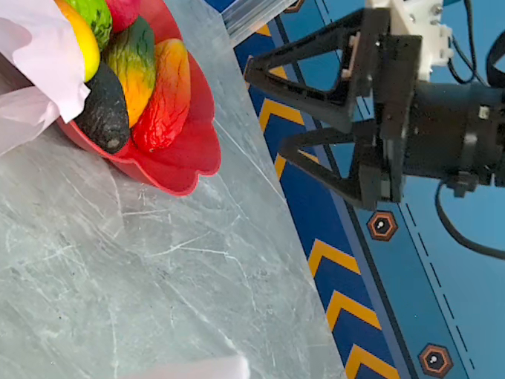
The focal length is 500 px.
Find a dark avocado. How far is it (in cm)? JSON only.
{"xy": [102, 122], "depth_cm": 37.2}
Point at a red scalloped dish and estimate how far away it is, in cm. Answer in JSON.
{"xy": [171, 169], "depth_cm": 48.2}
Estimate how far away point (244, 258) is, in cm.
58.7
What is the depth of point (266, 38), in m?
0.864
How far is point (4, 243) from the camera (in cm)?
32.6
